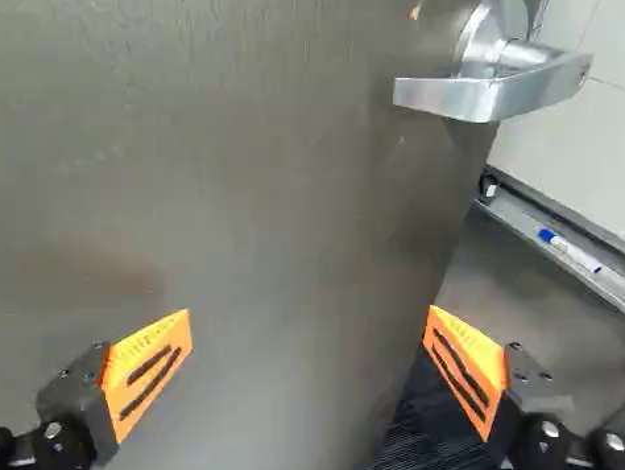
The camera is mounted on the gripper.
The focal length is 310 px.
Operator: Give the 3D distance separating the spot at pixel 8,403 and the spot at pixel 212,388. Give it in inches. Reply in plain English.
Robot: As the crow flies, the spot at pixel 8,403 to the spot at pixel 212,388 is 5.1 inches.
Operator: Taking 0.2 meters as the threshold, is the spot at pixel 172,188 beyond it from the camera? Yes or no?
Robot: No.
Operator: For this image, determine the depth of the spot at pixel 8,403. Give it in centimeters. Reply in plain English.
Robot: Measured from the camera, the spot at pixel 8,403 is 14.5 centimeters away.
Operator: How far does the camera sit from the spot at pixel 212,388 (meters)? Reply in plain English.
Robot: From where the picture was taken, the spot at pixel 212,388 is about 0.246 meters away.
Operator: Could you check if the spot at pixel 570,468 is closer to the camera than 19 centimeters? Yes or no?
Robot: Yes.
